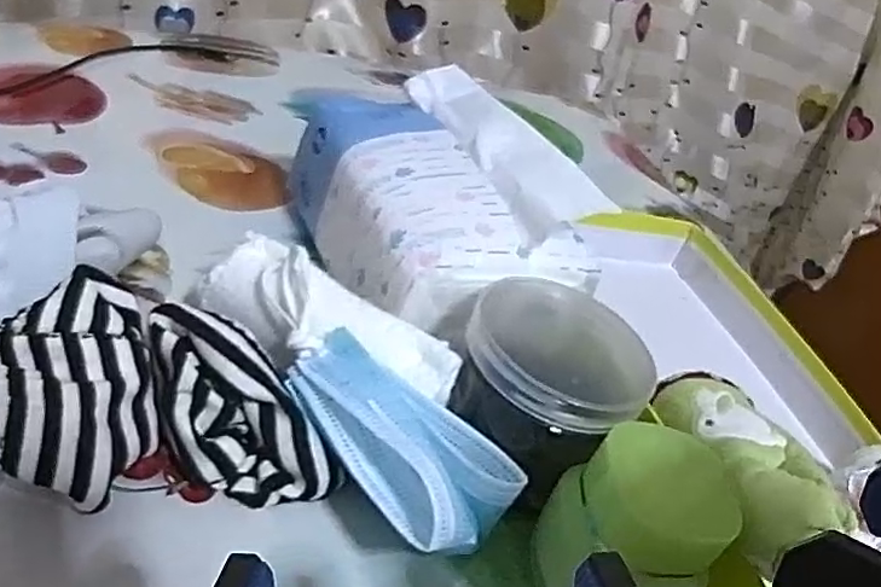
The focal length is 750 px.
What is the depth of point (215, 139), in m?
0.40
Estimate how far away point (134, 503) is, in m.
0.22
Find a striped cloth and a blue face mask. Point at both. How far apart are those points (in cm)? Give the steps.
Striped cloth: pixel (243, 437), depth ≈ 23.0 cm
Blue face mask: pixel (432, 476), depth ≈ 21.2 cm
Difference in the image plane ≈ 6.0 cm
Depth difference = 23.0 - 21.2 = 1.8 cm
Straight-line distance = √(difference in the image plane² + depth difference²) = √(6.0² + 1.8²) = 6.3 cm
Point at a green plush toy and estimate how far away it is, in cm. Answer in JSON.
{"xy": [787, 493], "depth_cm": 22.9}
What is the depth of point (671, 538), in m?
0.20
